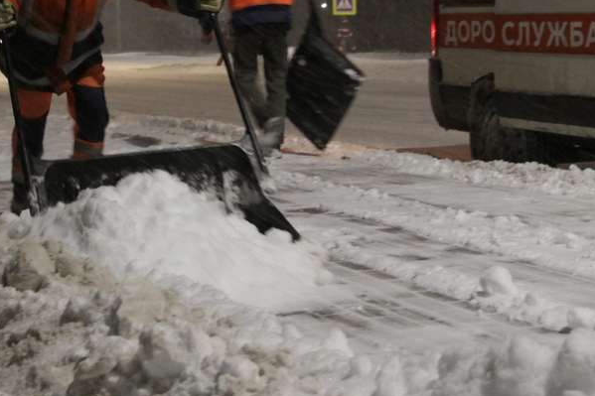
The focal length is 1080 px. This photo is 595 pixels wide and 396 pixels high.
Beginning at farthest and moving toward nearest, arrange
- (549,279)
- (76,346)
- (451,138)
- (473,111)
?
(451,138) → (473,111) → (549,279) → (76,346)

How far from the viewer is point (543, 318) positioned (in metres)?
3.71

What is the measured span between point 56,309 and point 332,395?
133cm

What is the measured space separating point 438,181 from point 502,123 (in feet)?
3.09

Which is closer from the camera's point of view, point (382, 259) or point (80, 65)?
point (382, 259)

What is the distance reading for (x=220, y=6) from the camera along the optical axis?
532 centimetres

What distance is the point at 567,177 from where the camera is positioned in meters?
6.65

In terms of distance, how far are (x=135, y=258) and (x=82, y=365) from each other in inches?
43.0

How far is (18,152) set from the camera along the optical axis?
5630 mm

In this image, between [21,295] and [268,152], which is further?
[268,152]

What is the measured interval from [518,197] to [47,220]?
111 inches

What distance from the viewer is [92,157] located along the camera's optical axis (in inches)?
202

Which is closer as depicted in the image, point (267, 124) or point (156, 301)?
point (156, 301)

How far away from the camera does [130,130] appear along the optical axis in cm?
1150

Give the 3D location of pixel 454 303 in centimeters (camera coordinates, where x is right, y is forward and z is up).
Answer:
(58, 402, -39)

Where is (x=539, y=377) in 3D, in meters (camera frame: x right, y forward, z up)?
(0.58, 2.62, -0.43)

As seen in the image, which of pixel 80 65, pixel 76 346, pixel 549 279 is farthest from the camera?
pixel 80 65

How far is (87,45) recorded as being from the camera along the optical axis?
5714 mm

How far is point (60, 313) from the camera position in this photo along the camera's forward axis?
12.3 feet

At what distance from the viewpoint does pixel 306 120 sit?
27.9 feet

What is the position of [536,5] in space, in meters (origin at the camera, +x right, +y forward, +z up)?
(1.59, 7.07, 1.28)

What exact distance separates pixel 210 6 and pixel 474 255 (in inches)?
69.8

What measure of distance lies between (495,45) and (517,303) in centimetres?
397
